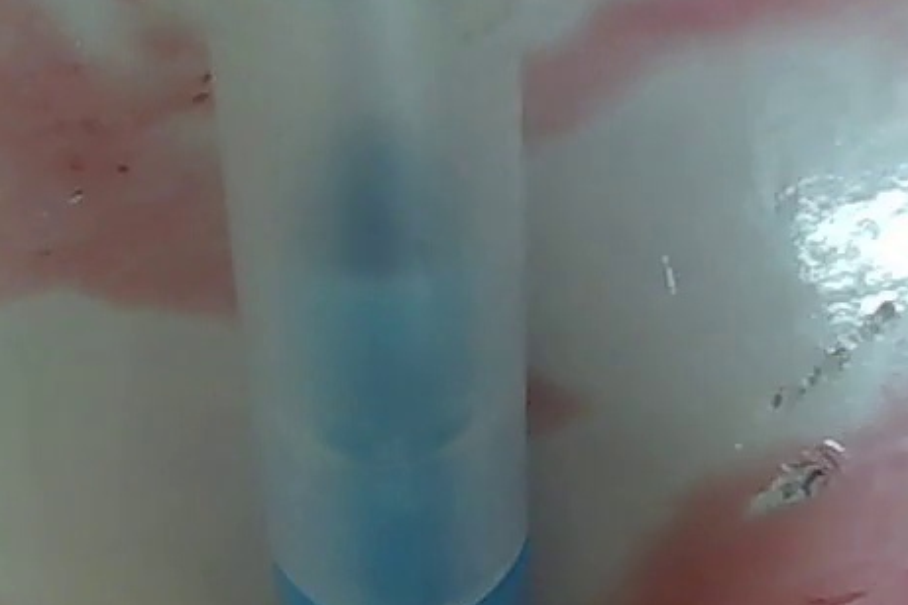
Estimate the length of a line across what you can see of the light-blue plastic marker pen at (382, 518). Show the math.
Physical span ≈ 1.5 cm
Edges: (273, 524), (526, 512)
Span in pixels = √((526 - 273)² + (524 - 512)²) = 253 px
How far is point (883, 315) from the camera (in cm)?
7.7
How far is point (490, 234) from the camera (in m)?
0.070
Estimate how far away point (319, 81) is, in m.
0.066
